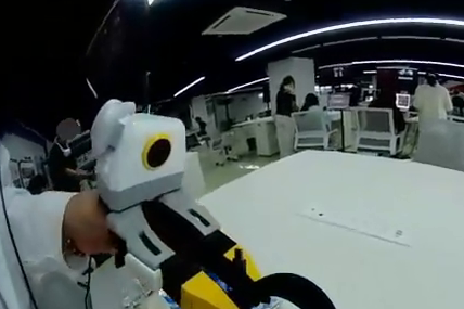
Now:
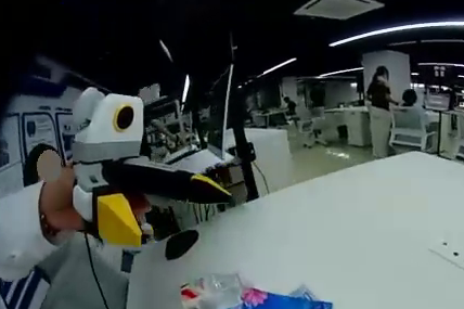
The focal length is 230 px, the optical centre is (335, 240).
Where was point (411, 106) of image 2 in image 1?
[308, 110]
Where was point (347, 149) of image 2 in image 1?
[256, 160]
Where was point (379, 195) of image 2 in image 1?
[268, 189]
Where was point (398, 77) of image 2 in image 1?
[303, 83]
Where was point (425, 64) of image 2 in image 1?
[326, 67]
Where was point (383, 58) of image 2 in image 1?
[288, 65]
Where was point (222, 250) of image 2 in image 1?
hidden
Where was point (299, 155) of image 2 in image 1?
[212, 174]
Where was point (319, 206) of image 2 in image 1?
[222, 206]
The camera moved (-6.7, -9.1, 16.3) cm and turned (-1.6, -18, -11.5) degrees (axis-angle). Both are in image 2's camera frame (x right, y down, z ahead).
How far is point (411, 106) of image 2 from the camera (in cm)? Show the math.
Match in image 1: (308, 110)
Lens distortion: too large to triangulate
Depth: about 243.6 cm
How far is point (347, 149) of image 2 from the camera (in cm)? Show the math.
Match in image 1: (256, 160)
Lens distortion: too large to triangulate
Depth: about 406.5 cm
